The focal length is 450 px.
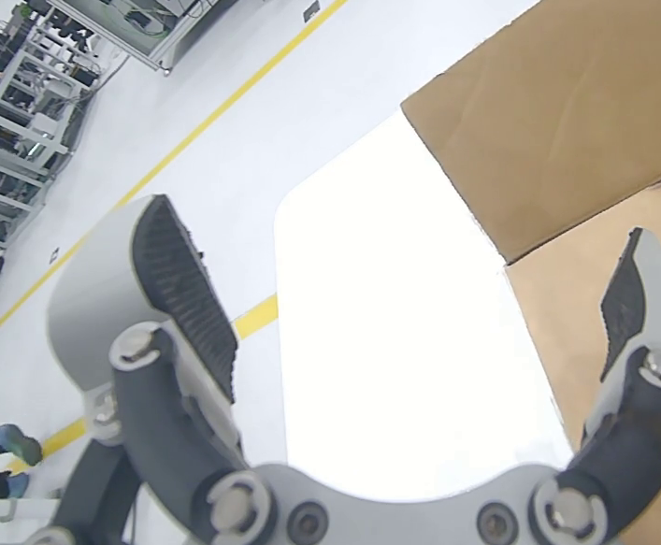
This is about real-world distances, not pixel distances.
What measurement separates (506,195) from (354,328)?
1.074 ft

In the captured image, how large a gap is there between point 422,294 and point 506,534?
1.453ft

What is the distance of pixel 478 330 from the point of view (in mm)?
438

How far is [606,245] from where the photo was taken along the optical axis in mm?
225

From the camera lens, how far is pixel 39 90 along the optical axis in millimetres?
4518

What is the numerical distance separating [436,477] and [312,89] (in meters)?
1.932

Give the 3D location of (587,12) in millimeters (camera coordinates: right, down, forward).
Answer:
(143, -146, 214)

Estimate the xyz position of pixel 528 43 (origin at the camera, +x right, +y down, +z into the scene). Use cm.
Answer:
(11.3, -13.2, 22.9)

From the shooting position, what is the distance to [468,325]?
0.446 meters

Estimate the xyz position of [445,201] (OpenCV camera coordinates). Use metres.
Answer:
(0.134, -0.082, 0.510)

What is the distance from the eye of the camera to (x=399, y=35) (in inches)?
67.90

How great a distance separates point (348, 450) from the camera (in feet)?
1.672

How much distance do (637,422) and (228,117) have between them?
2.699m

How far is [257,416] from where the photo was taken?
1591mm

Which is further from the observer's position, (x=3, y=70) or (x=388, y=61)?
(x=3, y=70)

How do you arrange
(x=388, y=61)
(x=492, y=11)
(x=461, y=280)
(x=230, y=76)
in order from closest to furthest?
1. (x=461, y=280)
2. (x=492, y=11)
3. (x=388, y=61)
4. (x=230, y=76)

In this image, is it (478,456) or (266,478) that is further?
(478,456)

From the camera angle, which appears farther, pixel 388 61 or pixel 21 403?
pixel 21 403

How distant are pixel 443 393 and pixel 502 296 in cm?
11.1

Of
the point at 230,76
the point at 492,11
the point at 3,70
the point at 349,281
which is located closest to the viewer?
the point at 349,281

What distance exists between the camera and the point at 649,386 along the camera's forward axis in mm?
71

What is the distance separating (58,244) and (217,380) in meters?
4.251

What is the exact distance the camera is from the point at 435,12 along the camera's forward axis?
5.330 ft
